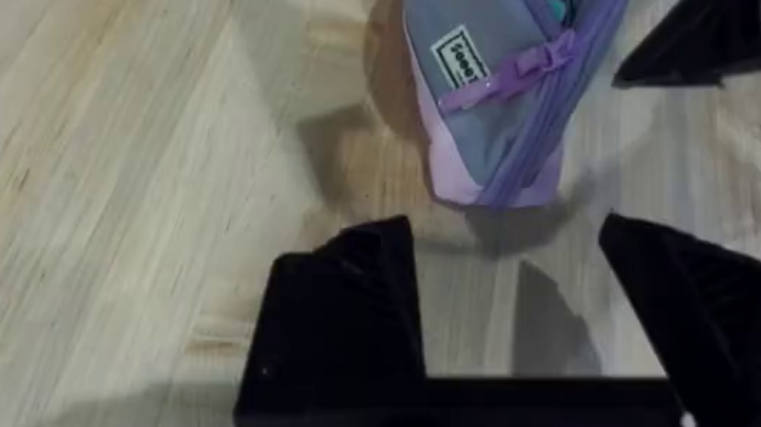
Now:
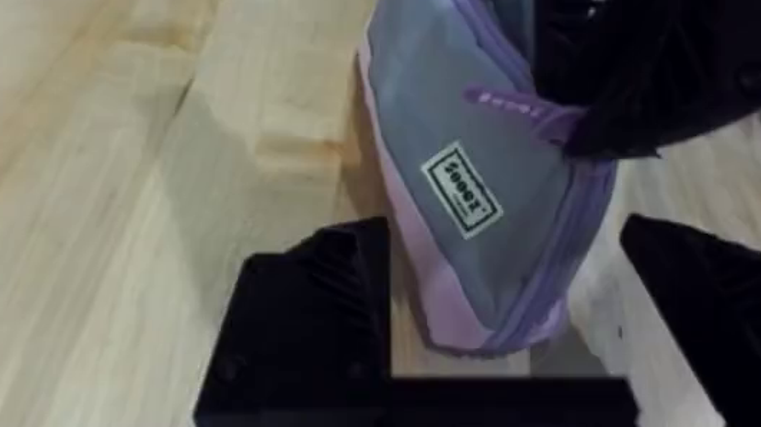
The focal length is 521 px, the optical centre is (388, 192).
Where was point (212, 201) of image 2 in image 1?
[267, 64]
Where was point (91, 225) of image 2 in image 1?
[172, 74]
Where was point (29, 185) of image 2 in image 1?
[126, 37]
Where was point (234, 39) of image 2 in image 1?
out of view
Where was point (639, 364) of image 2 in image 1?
hidden
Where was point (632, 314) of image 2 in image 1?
[621, 199]
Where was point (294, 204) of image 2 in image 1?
[335, 74]
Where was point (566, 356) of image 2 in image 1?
[551, 223]
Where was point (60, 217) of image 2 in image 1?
[149, 64]
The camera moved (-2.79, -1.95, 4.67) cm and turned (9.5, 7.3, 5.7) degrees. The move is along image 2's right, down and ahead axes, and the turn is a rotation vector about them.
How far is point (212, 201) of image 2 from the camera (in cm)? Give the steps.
Same point in image 1: (267, 64)
Lens distortion: small
Without the rotation = (267, 64) rotated by (-9.5, -7.3, -5.7) degrees = (190, 166)
Parallax in y = 166 - 201 = -35 px
Pixels from centre = 166 - 192 = -26 px
Depth = (focal length * move down - pixels from centre * move ahead) / parallax = (521 * (-1.95) - (-26) * 4.67) / (-35) = (-1015.95 - (-121.42)) / (-35) = -894.53 / (-35) = 25.6 cm
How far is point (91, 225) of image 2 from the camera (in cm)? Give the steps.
Same point in image 1: (172, 74)
Lens distortion: small
Without the rotation = (172, 74) rotated by (-9.5, -7.3, -5.7) degrees = (88, 184)
Parallax in y = 184 - 225 = -41 px
Pixels from centre = 184 - 192 = -8 px
Depth = (focal length * move down - pixels from centre * move ahead) / parallax = (521 * (-1.95) - (-8) * 4.67) / (-41) = (-1015.95 - (-37.36)) / (-41) = -978.59 / (-41) = 23.9 cm
